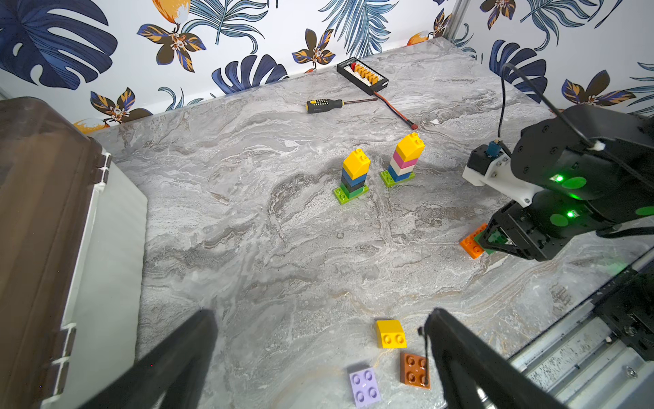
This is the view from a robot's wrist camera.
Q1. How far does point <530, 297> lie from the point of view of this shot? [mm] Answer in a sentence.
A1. The depth of point <530, 297> is 357 mm.

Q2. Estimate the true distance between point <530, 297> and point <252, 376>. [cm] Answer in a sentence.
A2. The distance from point <530, 297> to point <252, 376> is 42.9 cm.

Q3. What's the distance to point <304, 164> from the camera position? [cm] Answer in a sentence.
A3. The distance between the lens and point <304, 164> is 49.1 cm.

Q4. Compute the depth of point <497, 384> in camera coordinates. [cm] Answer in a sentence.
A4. In camera coordinates, point <497, 384> has a depth of 6.3 cm.

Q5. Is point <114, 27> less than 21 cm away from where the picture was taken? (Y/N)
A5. N

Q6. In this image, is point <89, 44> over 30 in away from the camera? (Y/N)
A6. N

